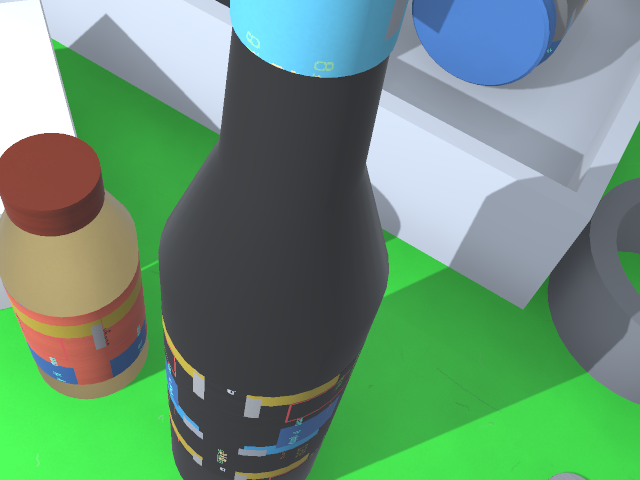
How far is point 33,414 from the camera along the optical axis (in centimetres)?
29.8

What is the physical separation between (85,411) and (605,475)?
22.1 cm

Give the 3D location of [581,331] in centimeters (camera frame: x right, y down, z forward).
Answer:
(11.9, 4.2, 33.7)

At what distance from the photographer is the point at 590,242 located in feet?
1.07

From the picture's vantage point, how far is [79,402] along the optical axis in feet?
0.99

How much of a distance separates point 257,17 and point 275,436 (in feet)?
0.46

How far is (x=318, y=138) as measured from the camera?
13.4 cm

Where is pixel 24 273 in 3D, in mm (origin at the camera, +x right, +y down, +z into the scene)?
(-93, 11, 233)

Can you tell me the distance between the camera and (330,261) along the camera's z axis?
162mm

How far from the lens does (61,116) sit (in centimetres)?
30.0

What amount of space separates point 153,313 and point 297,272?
0.18 metres

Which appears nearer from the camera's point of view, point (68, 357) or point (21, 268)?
point (21, 268)

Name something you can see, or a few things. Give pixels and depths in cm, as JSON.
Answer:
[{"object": "bottle", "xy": [71, 267], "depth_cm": 23.2}]

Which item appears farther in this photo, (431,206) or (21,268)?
(431,206)

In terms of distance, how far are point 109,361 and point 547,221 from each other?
0.613 feet

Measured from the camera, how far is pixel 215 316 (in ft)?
0.56

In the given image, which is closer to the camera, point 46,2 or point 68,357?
point 68,357

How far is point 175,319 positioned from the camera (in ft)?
0.60
